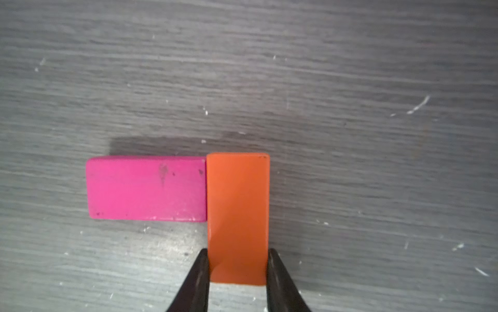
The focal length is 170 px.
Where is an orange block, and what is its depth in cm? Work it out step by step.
Position in the image: (242, 269)
Opposite edges: (207, 218), (268, 219)
Apparent size = √((268 − 207)² + (219 − 218)²) = 61 px
Actual size ≈ 2.7 cm
Distance from the camera = focal length × actual size / apparent size = 170 × 2.7 / 61 = 7.5 cm
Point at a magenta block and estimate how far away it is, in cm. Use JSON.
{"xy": [137, 187], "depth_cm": 8.3}
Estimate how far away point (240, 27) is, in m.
0.088
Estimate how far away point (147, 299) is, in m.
0.105
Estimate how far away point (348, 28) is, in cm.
8.5
